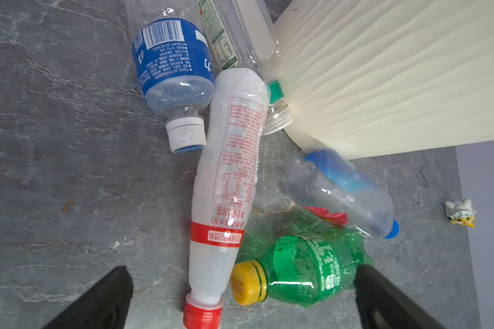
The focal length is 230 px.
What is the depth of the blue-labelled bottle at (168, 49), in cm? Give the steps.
Real span ≈ 5.9 cm
Edge pixels: (133, 57), (206, 42)
Apparent span = √((206 − 133)² + (57 − 42)²) = 75 px
Distance = focal length × real span / apparent span = 230 × 5.9 / 75 = 18.1 cm
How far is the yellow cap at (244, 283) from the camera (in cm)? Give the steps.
Real span ≈ 3.1 cm
Edge pixels: (231, 287), (266, 278)
Apparent span = √((266 − 231)² + (287 − 278)²) = 36 px
Distance = focal length × real span / apparent span = 230 × 3.1 / 36 = 19.8 cm
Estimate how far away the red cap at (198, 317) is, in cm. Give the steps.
Real span ≈ 2.8 cm
Edge pixels: (183, 316), (220, 320)
Apparent span = √((220 − 183)² + (320 − 316)²) = 37 px
Distance = focal length × real span / apparent span = 230 × 2.8 / 37 = 17.4 cm
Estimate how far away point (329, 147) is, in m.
0.260
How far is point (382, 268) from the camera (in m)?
0.352
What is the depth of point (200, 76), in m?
0.175
